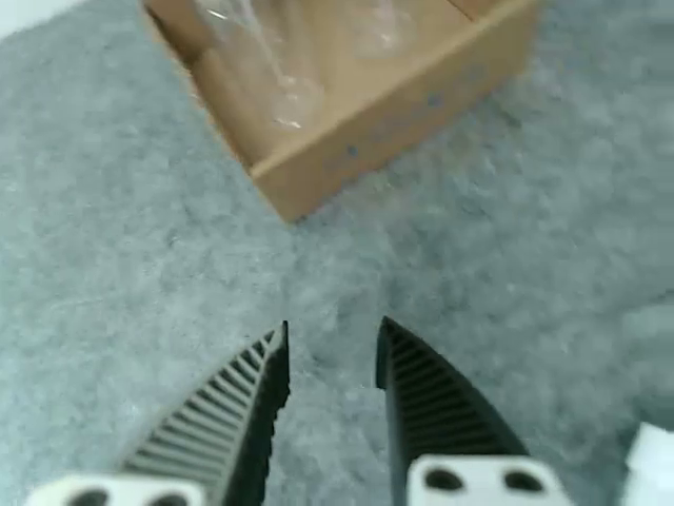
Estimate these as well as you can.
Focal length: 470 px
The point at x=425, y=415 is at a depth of 9cm.
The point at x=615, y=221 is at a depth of 20cm.
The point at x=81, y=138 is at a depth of 29cm.
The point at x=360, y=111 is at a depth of 20cm.
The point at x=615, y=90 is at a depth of 21cm.
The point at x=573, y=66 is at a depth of 22cm.
